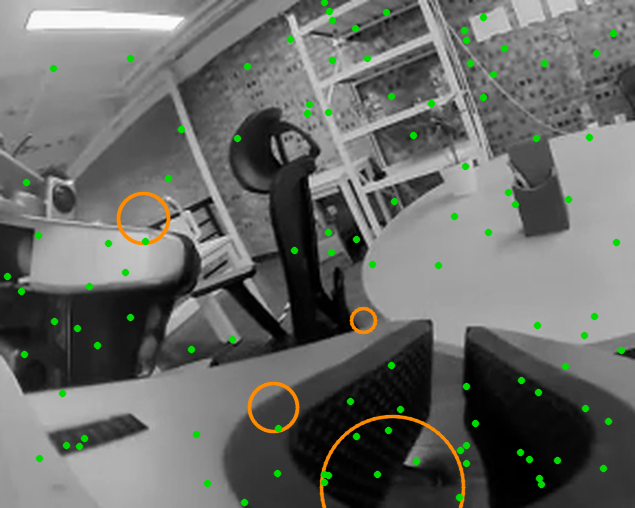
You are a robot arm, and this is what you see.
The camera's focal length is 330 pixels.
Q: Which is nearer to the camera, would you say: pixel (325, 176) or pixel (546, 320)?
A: Pixel (546, 320)
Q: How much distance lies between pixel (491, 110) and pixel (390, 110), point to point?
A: 0.88 meters
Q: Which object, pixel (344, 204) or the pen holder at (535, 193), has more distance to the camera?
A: Pixel (344, 204)
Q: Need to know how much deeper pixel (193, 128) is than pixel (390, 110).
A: 1.29 meters
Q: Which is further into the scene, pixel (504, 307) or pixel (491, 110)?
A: Pixel (491, 110)
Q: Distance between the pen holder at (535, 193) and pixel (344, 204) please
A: 2.70 meters
